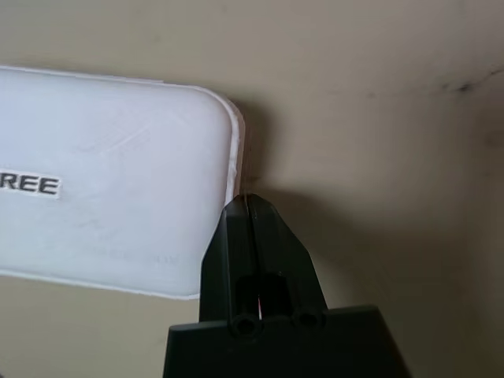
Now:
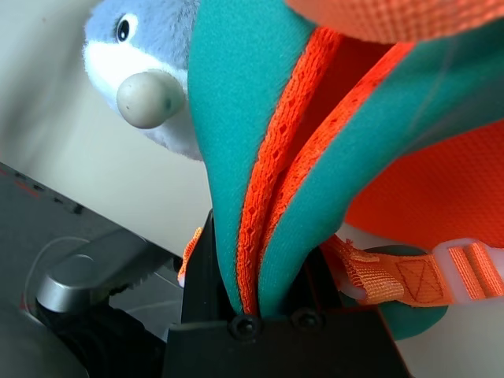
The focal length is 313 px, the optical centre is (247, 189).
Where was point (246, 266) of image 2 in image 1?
moved
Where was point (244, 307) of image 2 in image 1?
moved
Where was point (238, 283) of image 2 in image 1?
moved
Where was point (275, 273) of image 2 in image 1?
moved
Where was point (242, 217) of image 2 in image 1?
moved
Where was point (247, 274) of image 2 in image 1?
moved
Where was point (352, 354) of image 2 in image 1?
on the gripper
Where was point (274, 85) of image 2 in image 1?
out of view
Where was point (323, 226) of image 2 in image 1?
moved
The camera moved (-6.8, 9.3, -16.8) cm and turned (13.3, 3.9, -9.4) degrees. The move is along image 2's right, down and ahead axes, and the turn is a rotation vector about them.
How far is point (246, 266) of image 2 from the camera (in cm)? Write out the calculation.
In image 1: it moved, so can't triangulate
Estimated depth ≈ 7.5 cm
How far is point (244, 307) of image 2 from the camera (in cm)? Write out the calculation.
In image 1: it moved, so can't triangulate
Estimated depth ≈ 8.1 cm
